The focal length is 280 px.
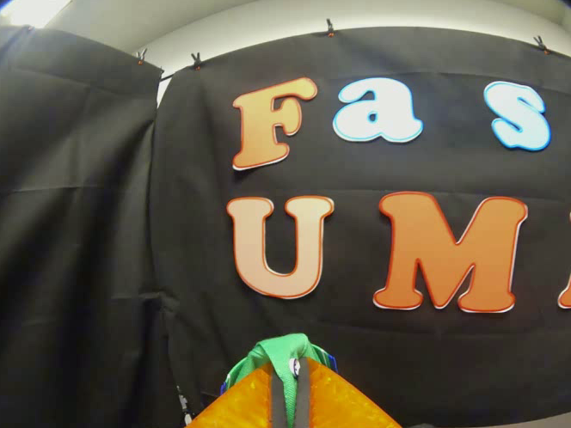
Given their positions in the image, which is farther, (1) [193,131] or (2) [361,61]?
(1) [193,131]

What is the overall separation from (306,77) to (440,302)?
0.79 meters

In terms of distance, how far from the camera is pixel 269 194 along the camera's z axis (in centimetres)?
74.6

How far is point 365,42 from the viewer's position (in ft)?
2.21

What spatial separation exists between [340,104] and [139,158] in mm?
644

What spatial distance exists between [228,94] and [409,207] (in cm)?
70.8

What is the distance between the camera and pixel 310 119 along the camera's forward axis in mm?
721

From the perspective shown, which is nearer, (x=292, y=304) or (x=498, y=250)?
(x=498, y=250)

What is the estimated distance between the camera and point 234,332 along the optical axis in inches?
29.98

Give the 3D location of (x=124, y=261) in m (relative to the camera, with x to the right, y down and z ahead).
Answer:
(-0.479, 0.149, 0.709)

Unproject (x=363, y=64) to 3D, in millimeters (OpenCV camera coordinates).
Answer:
(220, -511, 671)

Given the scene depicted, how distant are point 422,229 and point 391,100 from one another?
38.8cm

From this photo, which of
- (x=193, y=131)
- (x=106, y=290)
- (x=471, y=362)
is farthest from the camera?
(x=193, y=131)

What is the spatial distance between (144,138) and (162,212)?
307 millimetres

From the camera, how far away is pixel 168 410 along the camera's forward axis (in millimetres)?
681

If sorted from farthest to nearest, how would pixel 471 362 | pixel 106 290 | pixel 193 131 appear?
1. pixel 193 131
2. pixel 106 290
3. pixel 471 362

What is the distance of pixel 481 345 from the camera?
478 mm

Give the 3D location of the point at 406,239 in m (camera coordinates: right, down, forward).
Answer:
(0.274, 0.061, 0.586)

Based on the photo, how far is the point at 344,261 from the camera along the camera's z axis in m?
0.64

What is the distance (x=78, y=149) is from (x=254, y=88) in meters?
0.58

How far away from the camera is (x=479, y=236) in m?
0.51

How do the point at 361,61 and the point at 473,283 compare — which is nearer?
the point at 473,283

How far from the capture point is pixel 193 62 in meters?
0.92
